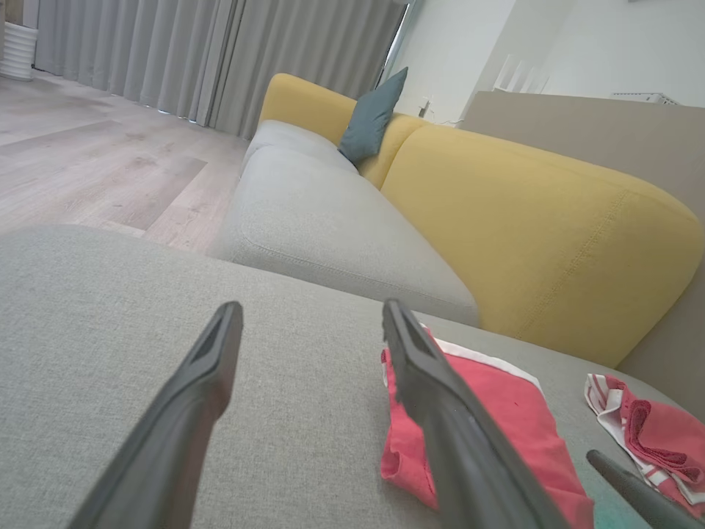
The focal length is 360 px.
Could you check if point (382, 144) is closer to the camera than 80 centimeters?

No.

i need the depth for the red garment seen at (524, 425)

28.5 centimeters.

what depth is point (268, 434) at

23.9 centimeters.

